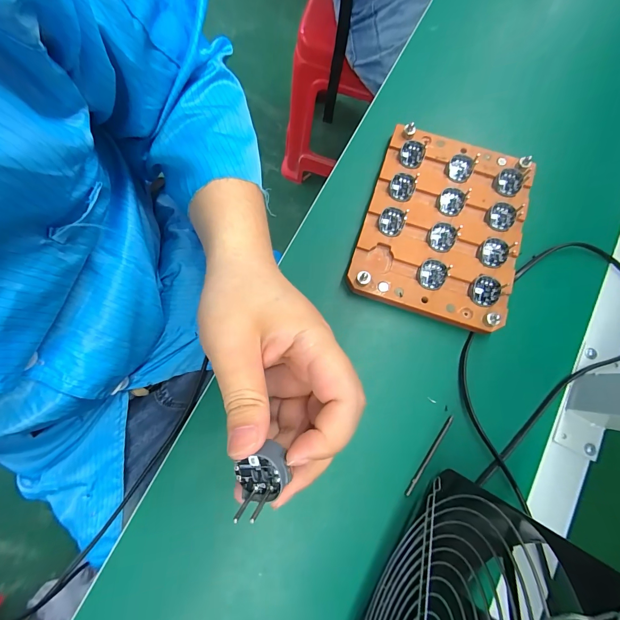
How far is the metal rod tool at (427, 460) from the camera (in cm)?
28.7
